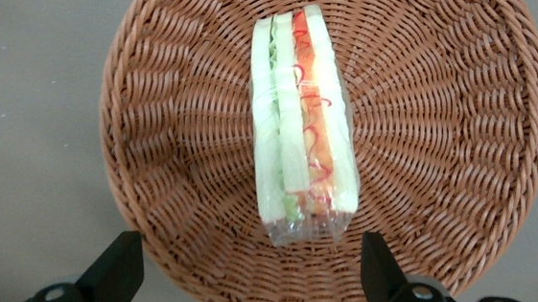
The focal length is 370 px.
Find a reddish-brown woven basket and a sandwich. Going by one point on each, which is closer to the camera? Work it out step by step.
Reddish-brown woven basket: pixel (453, 76), depth: about 28.4 cm
Sandwich: pixel (301, 128), depth: about 19.0 cm
Compare the depths: 19.0 < 28.4
Closer to the camera: sandwich
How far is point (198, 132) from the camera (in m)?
0.283
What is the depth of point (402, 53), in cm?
27.5
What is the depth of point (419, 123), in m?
0.281
